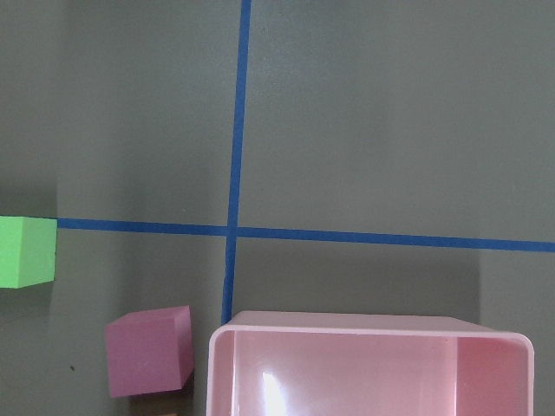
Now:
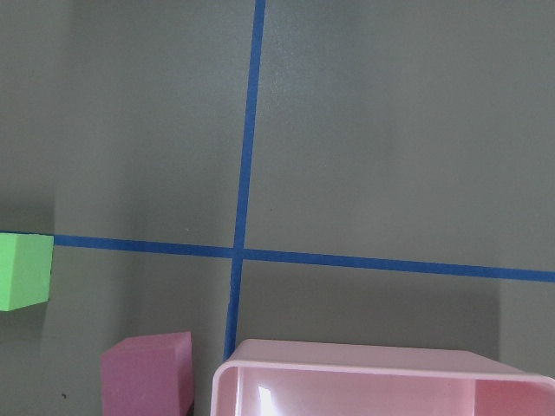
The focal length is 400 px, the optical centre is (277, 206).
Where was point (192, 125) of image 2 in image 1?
[185, 110]
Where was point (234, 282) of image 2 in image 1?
[229, 259]
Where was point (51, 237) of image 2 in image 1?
[55, 221]
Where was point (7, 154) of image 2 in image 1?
[9, 143]
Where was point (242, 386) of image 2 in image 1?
[239, 355]
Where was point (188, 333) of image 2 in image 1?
[187, 307]
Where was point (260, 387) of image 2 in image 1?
[256, 356]
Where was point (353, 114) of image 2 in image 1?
[338, 97]
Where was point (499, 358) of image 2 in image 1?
[478, 322]
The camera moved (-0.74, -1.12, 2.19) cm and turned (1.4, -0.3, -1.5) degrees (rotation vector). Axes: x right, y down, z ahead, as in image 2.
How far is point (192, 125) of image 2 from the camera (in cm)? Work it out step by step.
Match in image 1: (185, 110)
Lens distortion: small
Corrected for the turn = (185, 110) rotated by (-1.4, 0.3, 1.5) degrees = (190, 118)
Parallax in y = 118 - 125 = -7 px, too small to triangulate
Depth by eye ≈ 39.4 cm
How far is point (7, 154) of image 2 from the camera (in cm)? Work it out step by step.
Match in image 1: (9, 143)
Lens distortion: small
Corrected for the turn = (9, 143) rotated by (-1.4, 0.3, 1.5) degrees = (15, 146)
Parallax in x = 15 - 7 = 8 px, too small to triangulate
Depth by eye ≈ 38.7 cm
